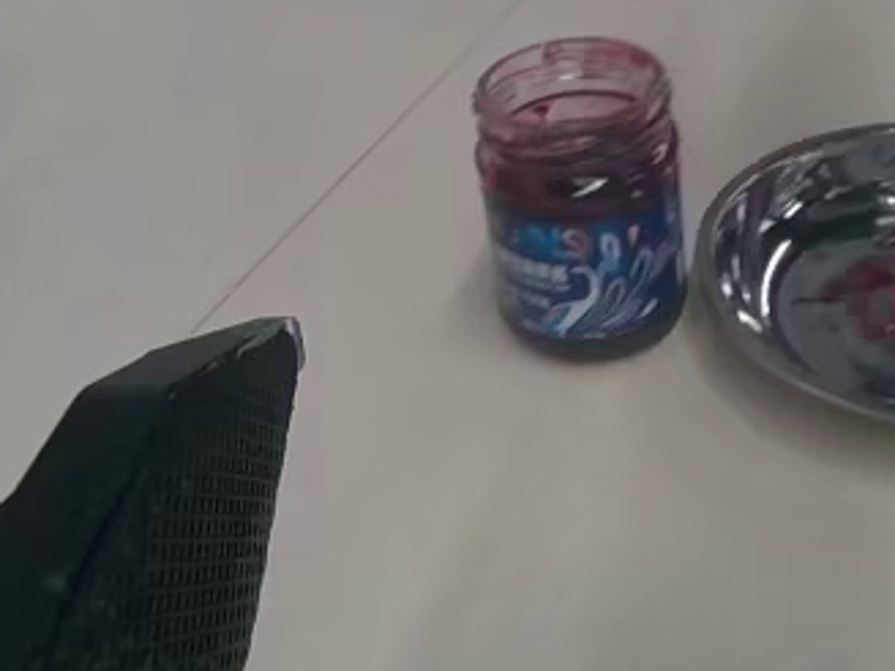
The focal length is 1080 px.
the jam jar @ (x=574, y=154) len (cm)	9.1
